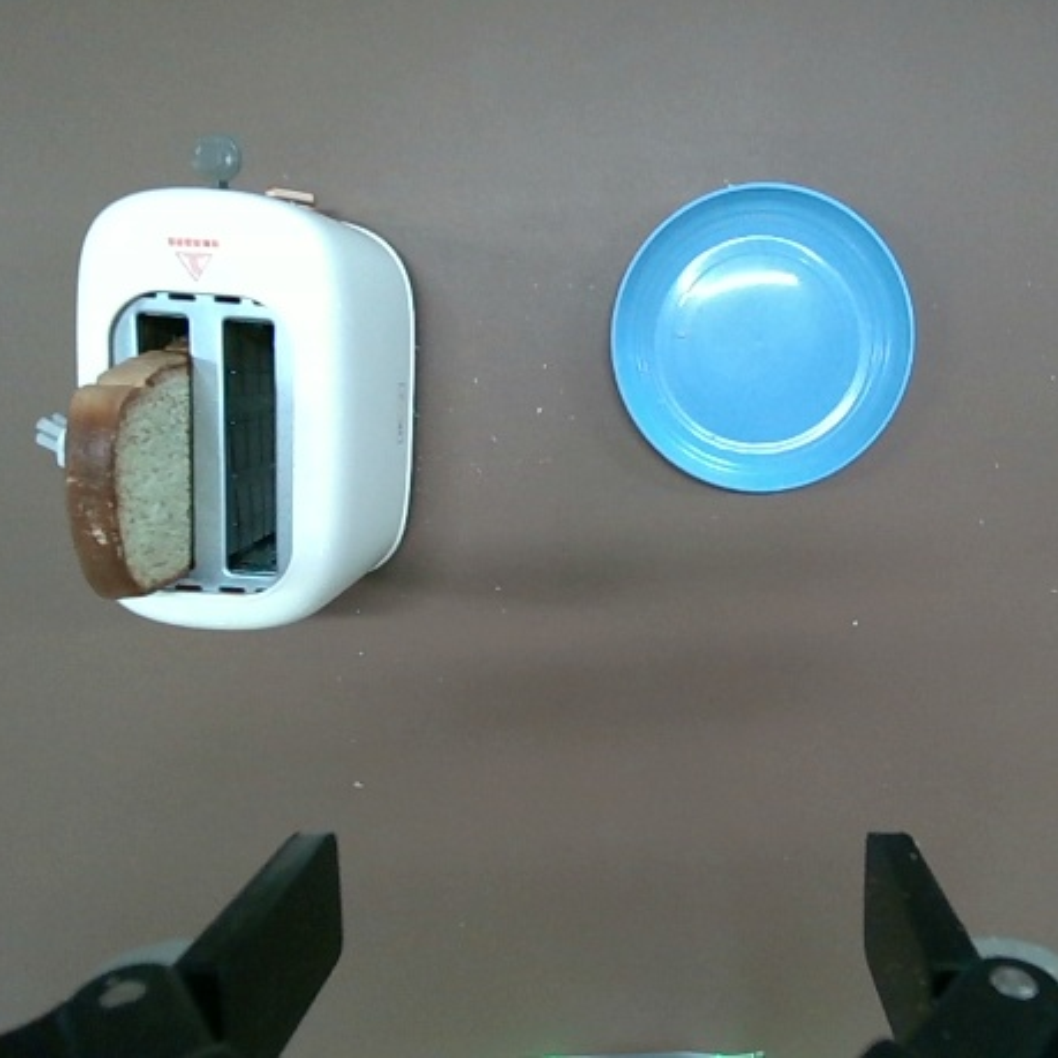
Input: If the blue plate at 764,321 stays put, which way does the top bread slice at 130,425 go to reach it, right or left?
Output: Right.
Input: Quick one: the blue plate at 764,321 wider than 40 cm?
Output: No.
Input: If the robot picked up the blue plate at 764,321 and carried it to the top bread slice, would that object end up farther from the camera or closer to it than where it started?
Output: Closer.
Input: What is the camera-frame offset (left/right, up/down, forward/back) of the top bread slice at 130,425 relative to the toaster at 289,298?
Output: 4.8 cm left, then 6.7 cm down, then 5.1 cm back.
